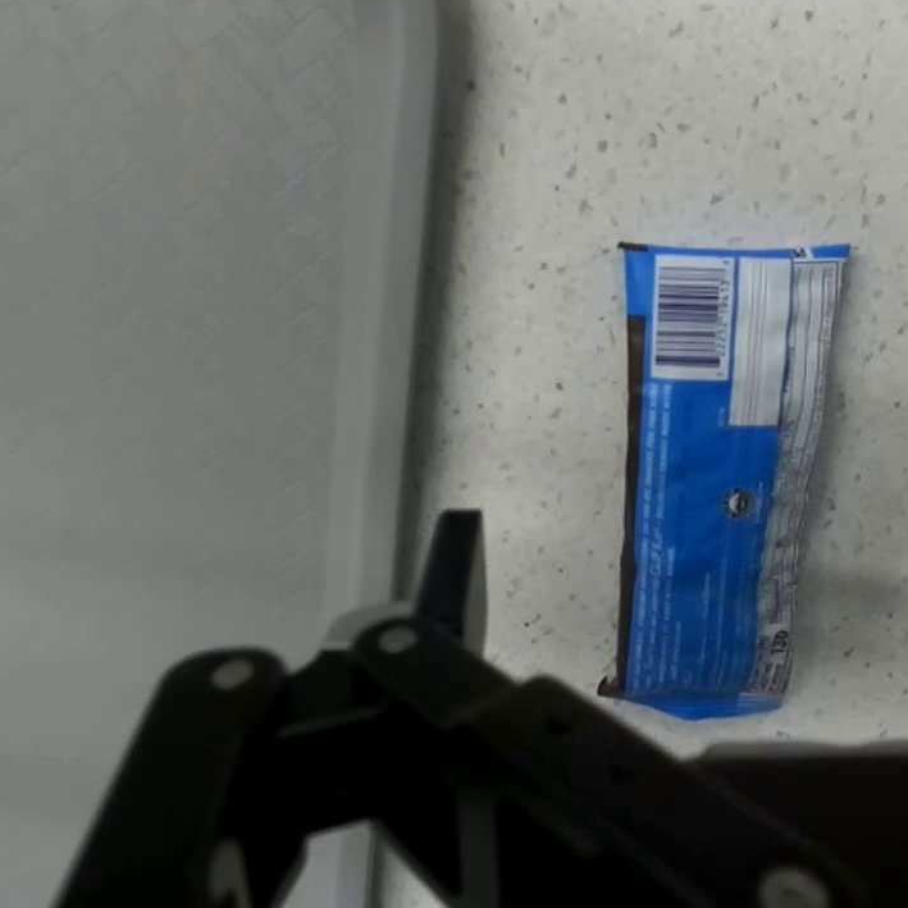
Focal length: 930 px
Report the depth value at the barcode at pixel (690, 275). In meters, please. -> roughly 0.223 meters
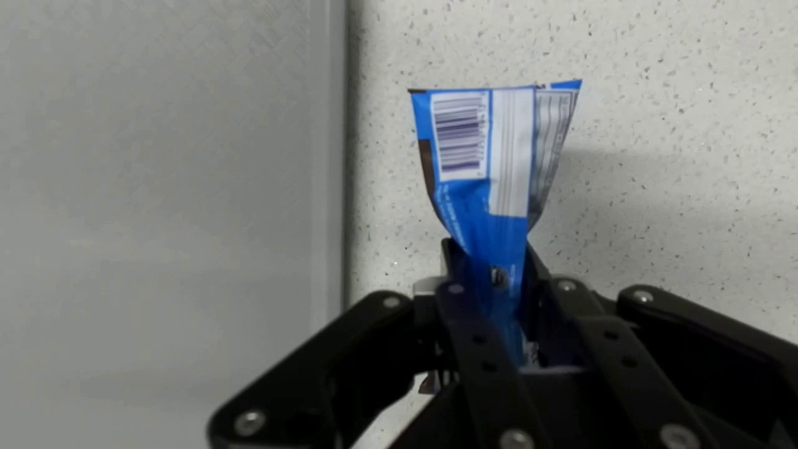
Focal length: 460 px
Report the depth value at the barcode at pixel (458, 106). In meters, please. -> roughly 0.139 meters
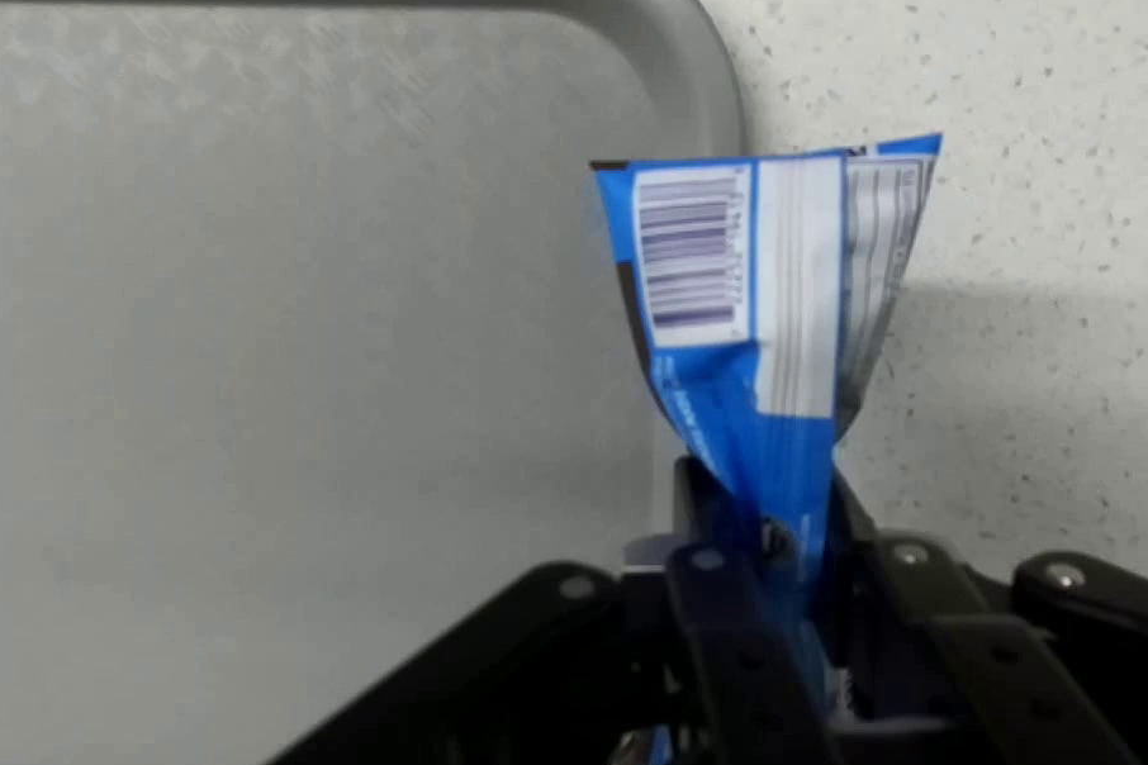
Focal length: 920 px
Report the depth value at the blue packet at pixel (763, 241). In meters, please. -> roughly 0.138 meters
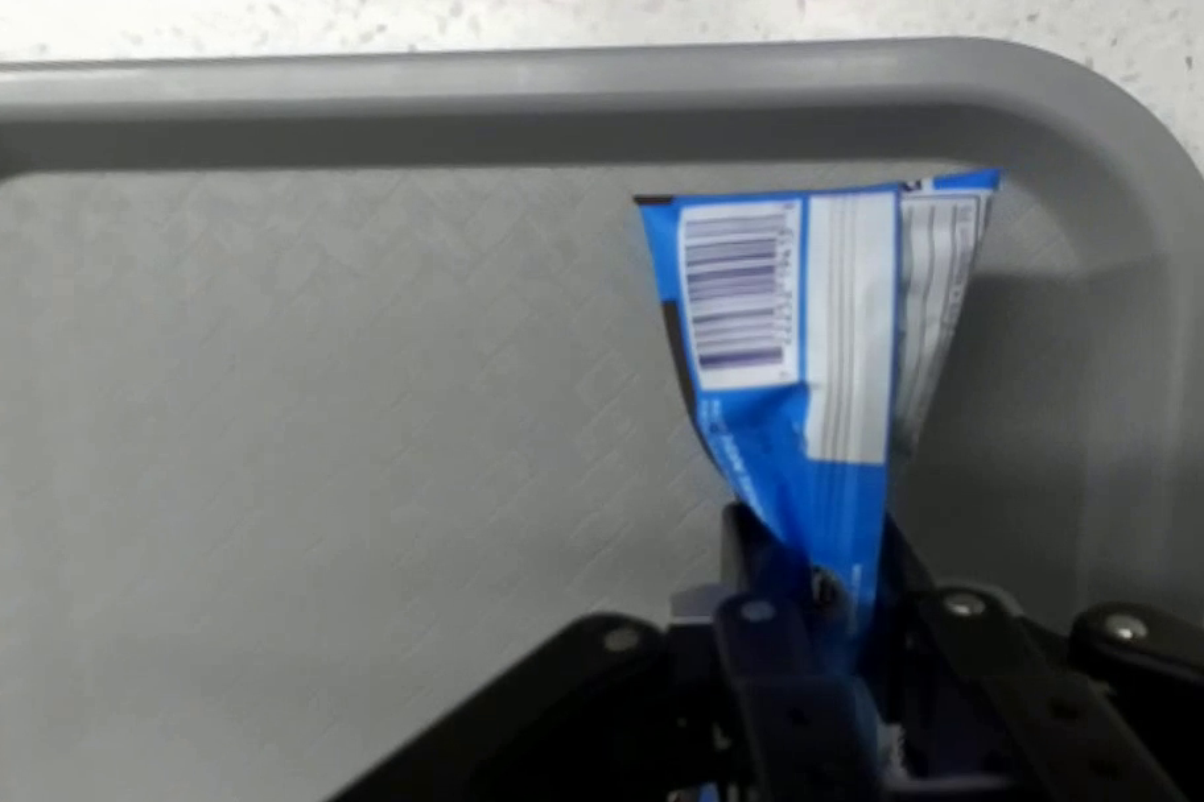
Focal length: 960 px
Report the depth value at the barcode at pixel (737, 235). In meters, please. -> roughly 0.140 meters
